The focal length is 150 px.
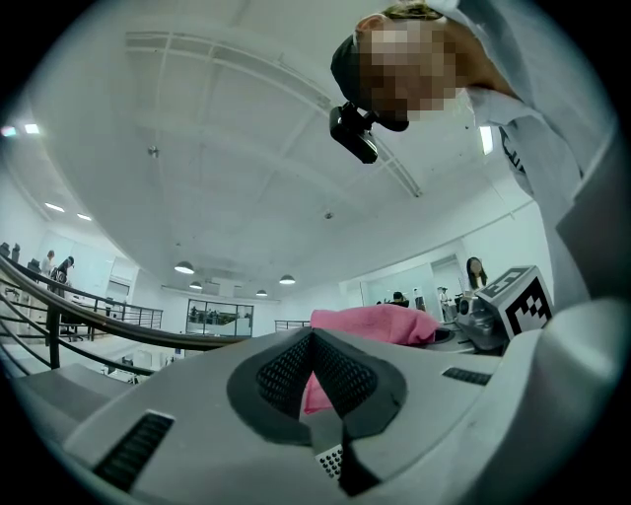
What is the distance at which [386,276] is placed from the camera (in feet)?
16.610

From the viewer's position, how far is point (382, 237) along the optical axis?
351.5 centimetres

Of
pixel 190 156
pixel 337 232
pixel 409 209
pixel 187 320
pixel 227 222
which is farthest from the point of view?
pixel 187 320

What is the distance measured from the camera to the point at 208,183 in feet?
8.229

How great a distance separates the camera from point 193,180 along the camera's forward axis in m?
2.363

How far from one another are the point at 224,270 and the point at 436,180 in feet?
25.756

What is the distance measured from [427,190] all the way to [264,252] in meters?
5.161

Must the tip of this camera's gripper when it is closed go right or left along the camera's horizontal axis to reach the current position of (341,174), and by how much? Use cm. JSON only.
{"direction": "right", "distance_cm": 48.7}

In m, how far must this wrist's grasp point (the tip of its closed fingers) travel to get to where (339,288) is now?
4.946

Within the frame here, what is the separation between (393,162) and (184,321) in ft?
29.813

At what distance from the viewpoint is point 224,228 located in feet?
12.442

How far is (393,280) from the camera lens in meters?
4.859

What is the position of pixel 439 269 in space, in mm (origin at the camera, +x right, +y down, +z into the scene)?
(4024, 568, 4031)

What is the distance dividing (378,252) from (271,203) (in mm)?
2810

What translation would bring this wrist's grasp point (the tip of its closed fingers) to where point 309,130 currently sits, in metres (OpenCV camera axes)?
(-0.112, -1.896, 1.769)

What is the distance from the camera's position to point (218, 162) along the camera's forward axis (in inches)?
84.53

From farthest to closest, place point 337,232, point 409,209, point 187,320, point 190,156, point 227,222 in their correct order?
1. point 187,320
2. point 337,232
3. point 227,222
4. point 409,209
5. point 190,156

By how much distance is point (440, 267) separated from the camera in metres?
4.022

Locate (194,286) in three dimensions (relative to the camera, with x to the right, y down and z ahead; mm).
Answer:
(-4757, 1343, 4819)

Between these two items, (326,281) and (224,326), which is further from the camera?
(224,326)

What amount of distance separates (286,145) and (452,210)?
340.1 cm

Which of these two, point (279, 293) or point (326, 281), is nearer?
point (326, 281)

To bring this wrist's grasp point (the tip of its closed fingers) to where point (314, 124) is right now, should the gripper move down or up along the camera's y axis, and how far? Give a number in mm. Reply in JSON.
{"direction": "up", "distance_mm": 1936}

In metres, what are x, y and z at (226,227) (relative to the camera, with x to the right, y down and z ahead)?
(-2.517, -0.705, 3.781)

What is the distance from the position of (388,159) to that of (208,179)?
3.382 m

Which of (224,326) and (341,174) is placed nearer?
(341,174)

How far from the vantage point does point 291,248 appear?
16.715ft
